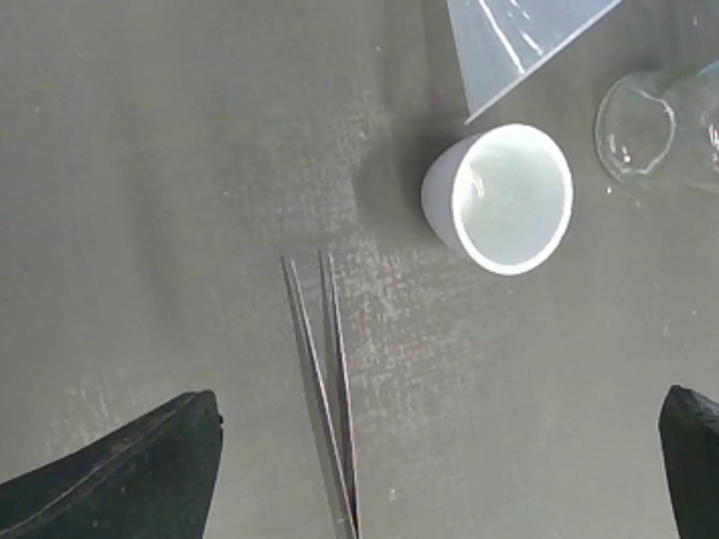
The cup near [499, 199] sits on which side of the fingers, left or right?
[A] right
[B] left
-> [A] right
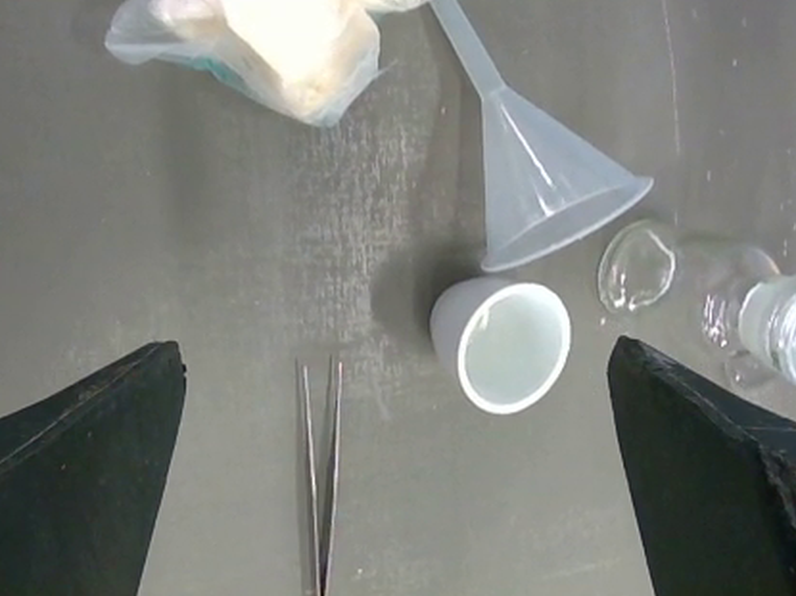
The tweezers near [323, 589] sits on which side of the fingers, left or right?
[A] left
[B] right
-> [A] left
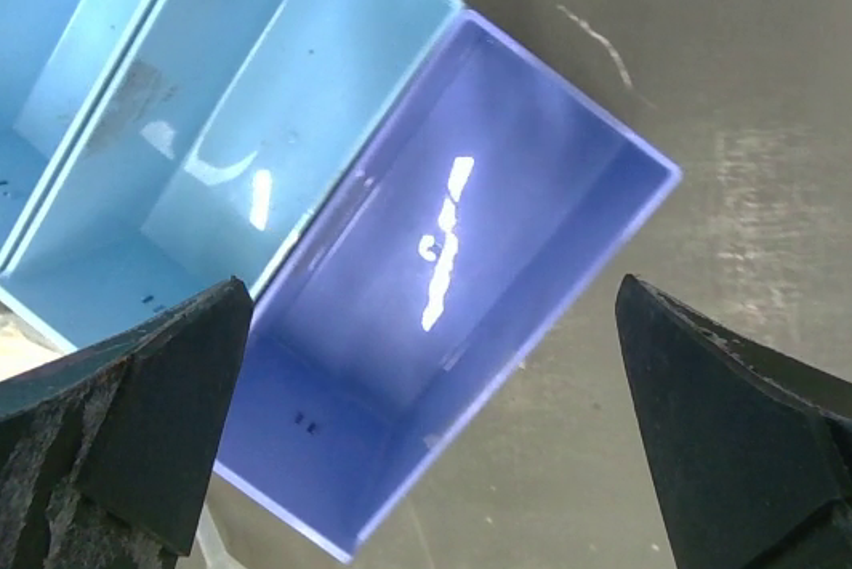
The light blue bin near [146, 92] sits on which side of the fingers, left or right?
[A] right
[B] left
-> [B] left
